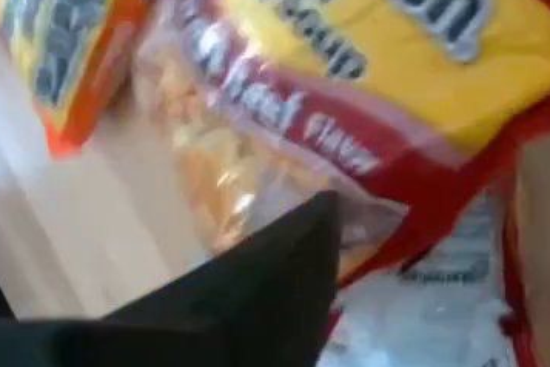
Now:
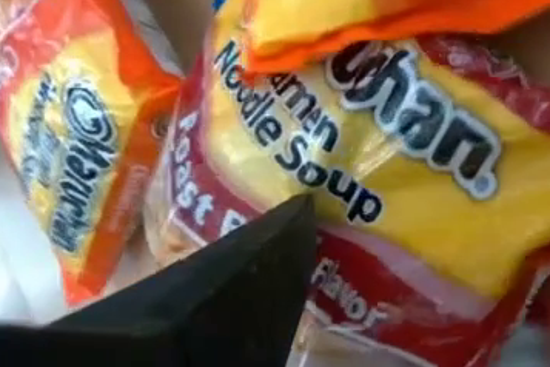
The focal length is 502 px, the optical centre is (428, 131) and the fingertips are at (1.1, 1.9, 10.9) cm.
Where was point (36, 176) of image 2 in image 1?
[18, 29]
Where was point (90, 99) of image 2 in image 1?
out of view
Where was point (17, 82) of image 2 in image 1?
out of view
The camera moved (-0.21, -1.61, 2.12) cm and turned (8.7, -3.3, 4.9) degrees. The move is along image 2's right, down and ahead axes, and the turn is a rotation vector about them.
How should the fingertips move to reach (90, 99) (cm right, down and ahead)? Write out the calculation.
In image 1: out of view, so can't triangulate
Depth by eye ~ 16.3 cm
Right of the camera = (x - centre x) * depth / focal length = (90 - 428) * 16.3 / 502 = -11.0 cm
Down from the camera = (y - centre y) * depth / focal length = (99 - 131) * 16.3 / 502 = -1.0 cm
Offset = (right, down, depth) - fingertips = (-11.0, -1.0, 16.3) - (1.1, 1.9, 10.9) = (-12.1, -2.9, 5.4) cm
If I closed now, would that point be between the fingertips? no
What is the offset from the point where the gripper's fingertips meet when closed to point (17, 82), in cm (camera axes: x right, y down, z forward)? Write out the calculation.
In image 1: out of view, so can't triangulate
Depth by eye ~ 17.7 cm
Right of the camera ~ -14.7 cm
Down from the camera ~ -1.7 cm
Offset = (right, down, depth) - fingertips = (-14.7, -1.7, 17.7) - (1.1, 1.9, 10.9) = (-15.8, -3.6, 6.8) cm
If I closed now, would that point be between the fingertips? no
